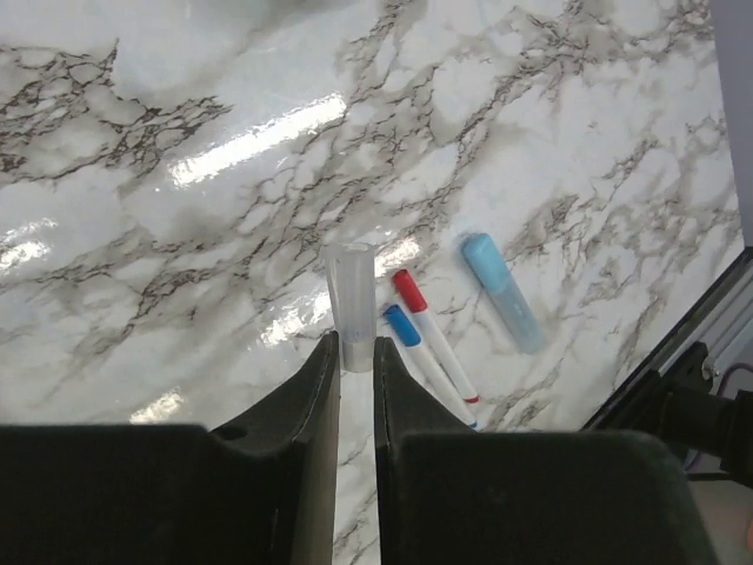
* **the blue cap at x=479, y=250 - width (centimetres):** 2.4
* **depth reading for the blue cap at x=479, y=250 (centimetres):** 33.3
* **longest extent of the blue cap at x=479, y=250 (centimetres):** 4.8
